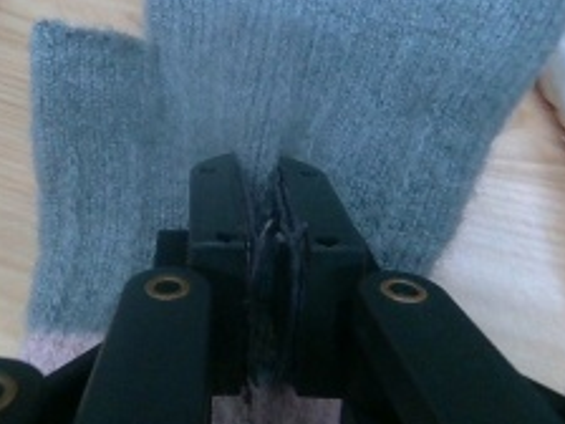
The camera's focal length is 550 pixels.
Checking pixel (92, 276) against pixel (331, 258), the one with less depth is pixel (331, 258).
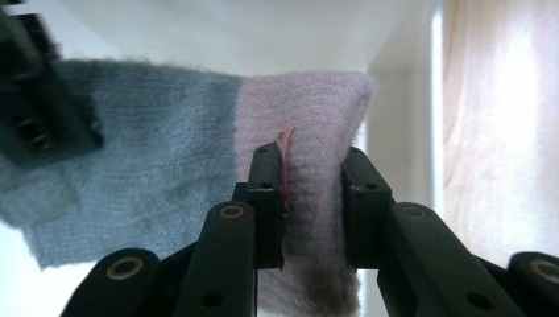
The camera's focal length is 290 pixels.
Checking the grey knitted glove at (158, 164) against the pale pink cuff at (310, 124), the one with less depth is the pale pink cuff.
